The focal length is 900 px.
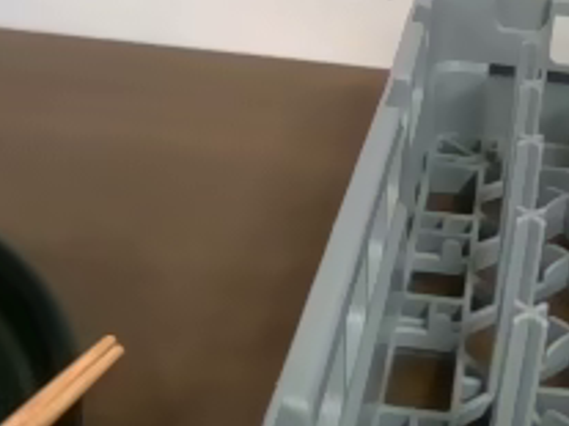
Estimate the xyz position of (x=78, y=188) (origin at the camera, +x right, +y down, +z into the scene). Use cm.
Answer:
(-10.2, -1.3, 48.3)

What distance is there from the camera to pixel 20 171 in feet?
1.641

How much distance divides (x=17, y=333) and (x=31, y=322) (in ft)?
0.035

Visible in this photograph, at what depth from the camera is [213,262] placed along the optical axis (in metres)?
0.424

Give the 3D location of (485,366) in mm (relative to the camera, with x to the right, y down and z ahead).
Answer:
(78, 60, 340)

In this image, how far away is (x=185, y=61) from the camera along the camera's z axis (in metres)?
0.627

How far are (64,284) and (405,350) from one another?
0.155 metres

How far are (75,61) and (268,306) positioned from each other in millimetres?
300

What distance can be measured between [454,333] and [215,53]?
1.146ft

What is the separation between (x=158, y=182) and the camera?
0.487m

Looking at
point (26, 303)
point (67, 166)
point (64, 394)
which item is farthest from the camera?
point (67, 166)

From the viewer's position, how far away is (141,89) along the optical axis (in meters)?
0.586

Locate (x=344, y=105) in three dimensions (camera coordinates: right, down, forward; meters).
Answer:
(0.040, -0.068, 0.567)

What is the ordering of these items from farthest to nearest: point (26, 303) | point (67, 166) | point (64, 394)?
point (67, 166)
point (26, 303)
point (64, 394)

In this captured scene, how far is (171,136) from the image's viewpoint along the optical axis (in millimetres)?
534

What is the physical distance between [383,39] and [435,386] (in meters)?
0.335

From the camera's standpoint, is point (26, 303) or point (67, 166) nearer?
point (26, 303)

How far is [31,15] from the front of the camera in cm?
66.6

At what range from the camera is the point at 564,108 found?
48.1 centimetres

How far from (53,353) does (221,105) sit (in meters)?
0.254

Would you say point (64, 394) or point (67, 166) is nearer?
point (64, 394)

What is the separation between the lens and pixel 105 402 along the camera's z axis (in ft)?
1.147
